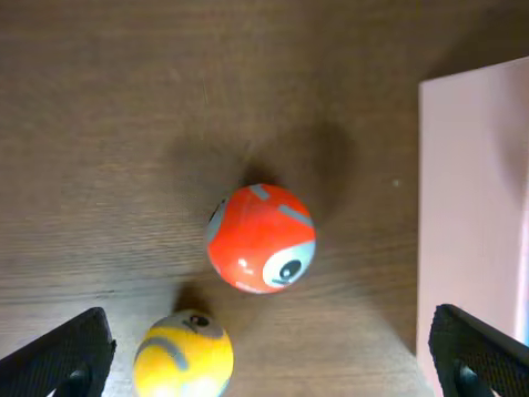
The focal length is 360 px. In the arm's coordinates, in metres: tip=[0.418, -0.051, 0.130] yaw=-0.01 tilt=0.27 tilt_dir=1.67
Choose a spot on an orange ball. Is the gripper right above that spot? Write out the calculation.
Orange ball: pixel (260, 236)
Going straight down, the gripper lands at: (278, 237)
Gap right in the picture ~ -0.009 m
Gap up in the picture ~ 0.000 m
Picture right, in the arm's axes = (cos(yaw), sin(yaw)) = (cos(-0.01), sin(-0.01)) = (1.000, -0.010)
Picture up, in the arm's axes = (-sin(yaw), cos(yaw)) = (0.010, 1.000)
Move = gap right * picture right + gap up * picture up = -0.009 * (1.000, -0.010) + 0.000 * (0.010, 1.000) = (-0.009, 0.000) m
Target = tip + move = (0.418, -0.051) + (-0.009, 0.000) = (0.409, -0.051) m
Length of the move = sqrt((-0.009)**2 + 0.000**2) = 0.009 m
Lined up (within 0.02 m)? 0.009 < 0.02, so yes
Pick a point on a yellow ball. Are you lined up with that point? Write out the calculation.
Yellow ball: pixel (183, 363)
Going straight down, the gripper lands at: (278, 237)
Gap right in the picture ~ -0.052 m
Gap up in the picture ~ -0.075 m
Picture right, in the arm's axes = (cos(yaw), sin(yaw)) = (cos(-0.01), sin(-0.01)) = (1.000, -0.010)
Picture up, in the arm's axes = (-sin(yaw), cos(yaw)) = (0.010, 1.000)
Move = gap right * picture right + gap up * picture up = -0.052 * (1.000, -0.010) + (-0.075) * (0.010, 1.000) = (-0.053, -0.074) m
Target = tip + move = (0.418, -0.051) + (-0.053, -0.074) = (0.365, -0.125) m
Length of the move = sqrt((-0.053)**2 + (-0.074)**2) = 0.091 m
Lined up (within 0.02 m)? 0.091 >= 0.02, so no
